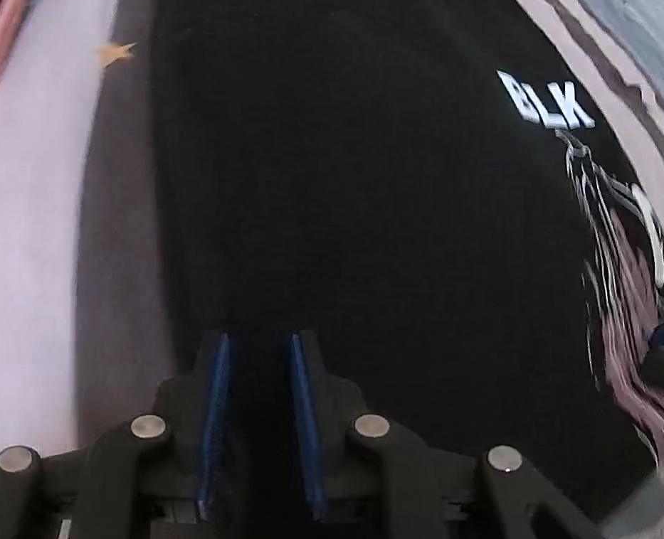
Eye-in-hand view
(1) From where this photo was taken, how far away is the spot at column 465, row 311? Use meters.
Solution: Roughly 0.155 m
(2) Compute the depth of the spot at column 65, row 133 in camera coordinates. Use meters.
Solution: Roughly 0.156 m
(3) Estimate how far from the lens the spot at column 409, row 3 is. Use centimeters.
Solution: Roughly 23.5 cm
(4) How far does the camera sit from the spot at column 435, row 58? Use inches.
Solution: Roughly 8.4 in
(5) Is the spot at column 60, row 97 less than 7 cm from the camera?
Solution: No
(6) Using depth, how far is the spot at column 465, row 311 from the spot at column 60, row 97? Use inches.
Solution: Roughly 7.7 in
